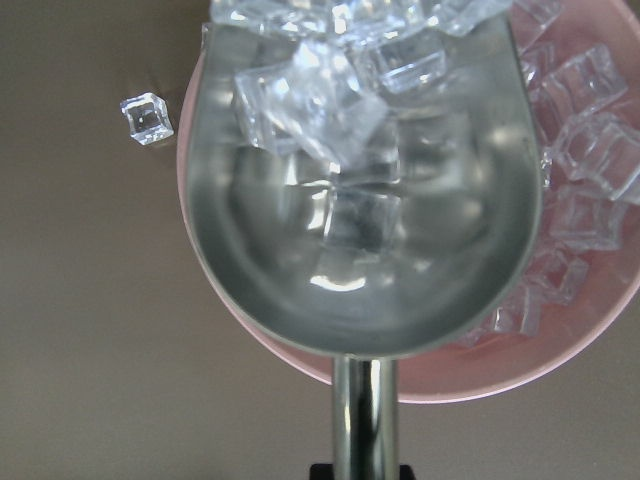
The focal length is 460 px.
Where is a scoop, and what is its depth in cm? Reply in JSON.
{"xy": [367, 305], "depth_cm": 13.0}
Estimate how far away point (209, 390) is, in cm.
28.6
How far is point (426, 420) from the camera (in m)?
0.273
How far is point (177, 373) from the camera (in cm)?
28.8
